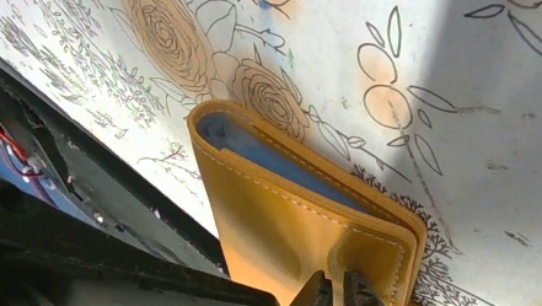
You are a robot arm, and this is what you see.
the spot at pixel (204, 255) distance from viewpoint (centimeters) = 28.6
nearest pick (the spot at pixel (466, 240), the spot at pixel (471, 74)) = spot at pixel (471, 74)
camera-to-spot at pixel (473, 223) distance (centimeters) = 11.3
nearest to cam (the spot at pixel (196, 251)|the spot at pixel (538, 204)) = spot at pixel (538, 204)
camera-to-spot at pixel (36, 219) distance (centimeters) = 14.1
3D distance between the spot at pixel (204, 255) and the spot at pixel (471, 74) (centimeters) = 21.8
